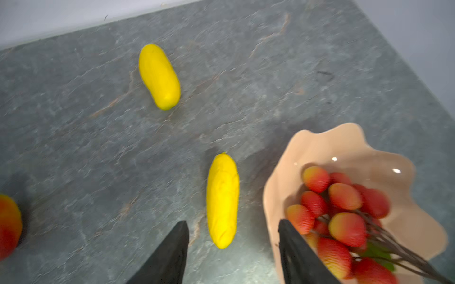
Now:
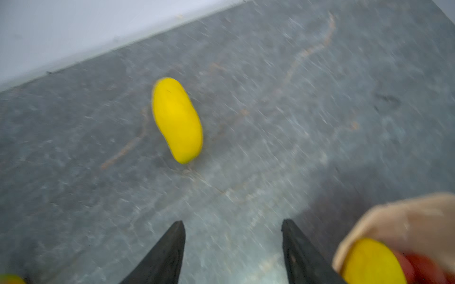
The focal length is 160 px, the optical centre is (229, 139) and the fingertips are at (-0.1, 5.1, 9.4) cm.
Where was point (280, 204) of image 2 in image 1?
[243, 145]
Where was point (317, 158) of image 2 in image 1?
[272, 113]
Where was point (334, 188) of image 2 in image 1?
[284, 134]
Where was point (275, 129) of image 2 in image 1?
[240, 91]
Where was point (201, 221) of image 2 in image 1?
[178, 158]
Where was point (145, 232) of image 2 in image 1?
[129, 166]
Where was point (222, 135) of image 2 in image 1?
[197, 94]
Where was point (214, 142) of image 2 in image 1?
[190, 99]
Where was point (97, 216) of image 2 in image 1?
[86, 154]
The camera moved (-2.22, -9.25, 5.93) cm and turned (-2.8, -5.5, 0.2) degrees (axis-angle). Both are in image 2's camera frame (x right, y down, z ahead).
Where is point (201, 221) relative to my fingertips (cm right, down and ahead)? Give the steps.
Match in image 1: (178, 158)
Lens distortion: small
With the camera's turn undone = (178, 158) rotated by (2.8, 5.5, -0.2) degrees = (195, 150)
Shift in y = 150 - 221 = -71 px
Pixels from centre = 150 - 139 = 11 px
Depth = (focal length · move down - pixels from centre · move ahead) / shift = (160 · (-9.25) - 11 · 5.93) / (-71) = (-1480 - 65.23) / (-71) = -1545.23 / (-71) = 21.8 cm
Right of the camera ≈ -3.9 cm
Down from the camera ≈ 10.5 cm
From the fingertips = (right, down, depth) - fingertips = (-3.9, 10.5, 21.8) - (-0.1, 5.1, 9.4) = (-3.8, 5.4, 12.4) cm
Would the fingertips close on that exact spot? no
